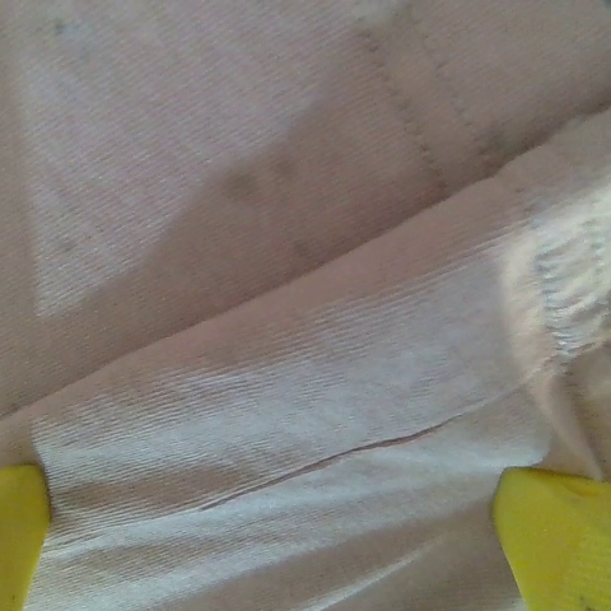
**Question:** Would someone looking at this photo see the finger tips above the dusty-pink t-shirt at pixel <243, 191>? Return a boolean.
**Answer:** false

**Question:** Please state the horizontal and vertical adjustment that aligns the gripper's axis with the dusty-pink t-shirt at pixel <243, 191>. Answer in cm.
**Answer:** left 0.5; up 5.4

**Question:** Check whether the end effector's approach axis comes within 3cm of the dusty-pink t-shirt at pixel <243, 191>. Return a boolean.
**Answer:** false

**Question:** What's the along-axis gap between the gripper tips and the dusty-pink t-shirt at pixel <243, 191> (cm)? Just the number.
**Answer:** 0.7

